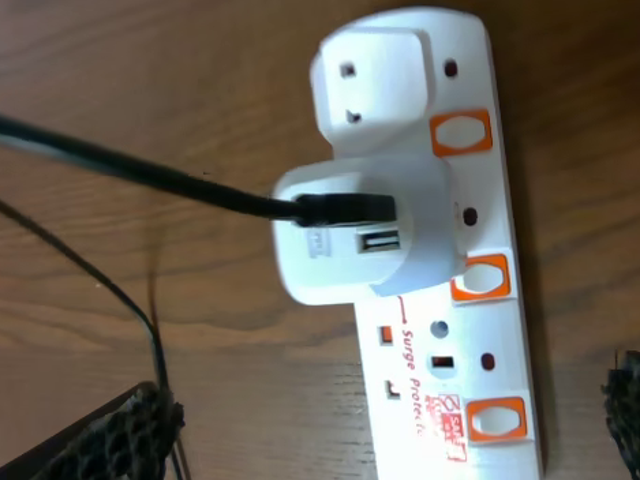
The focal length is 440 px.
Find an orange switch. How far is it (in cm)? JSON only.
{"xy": [494, 415], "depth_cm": 16.3}
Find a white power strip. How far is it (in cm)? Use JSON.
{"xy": [403, 87], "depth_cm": 16.2}
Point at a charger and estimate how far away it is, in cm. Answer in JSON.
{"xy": [345, 265], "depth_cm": 14.5}
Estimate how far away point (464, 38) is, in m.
0.157
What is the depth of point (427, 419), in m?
0.171
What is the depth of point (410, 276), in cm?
13.8
